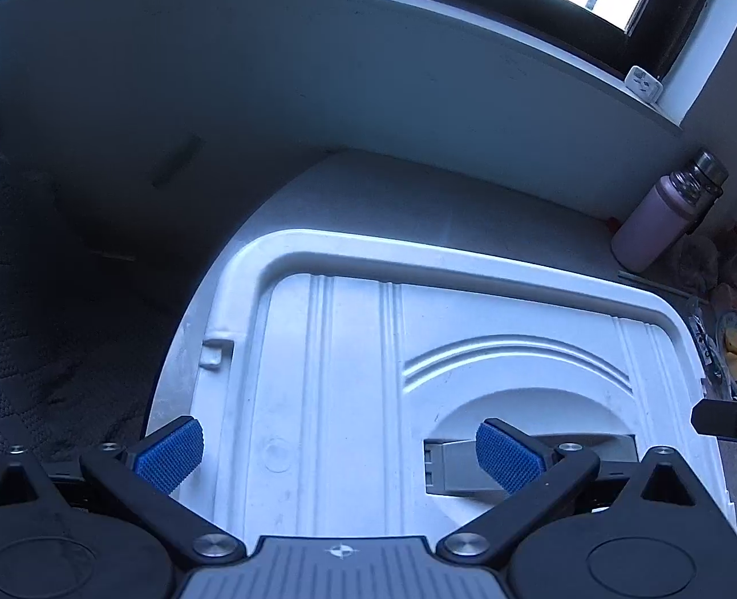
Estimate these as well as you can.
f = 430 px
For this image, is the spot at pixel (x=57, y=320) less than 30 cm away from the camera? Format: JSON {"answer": false}
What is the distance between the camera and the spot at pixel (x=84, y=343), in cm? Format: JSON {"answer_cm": 58.1}
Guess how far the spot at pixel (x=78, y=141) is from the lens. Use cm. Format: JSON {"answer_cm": 52.9}
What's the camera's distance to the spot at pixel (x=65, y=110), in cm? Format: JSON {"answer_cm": 48.3}
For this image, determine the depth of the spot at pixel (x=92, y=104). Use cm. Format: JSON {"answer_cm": 48.6}
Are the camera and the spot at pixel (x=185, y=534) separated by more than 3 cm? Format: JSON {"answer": true}
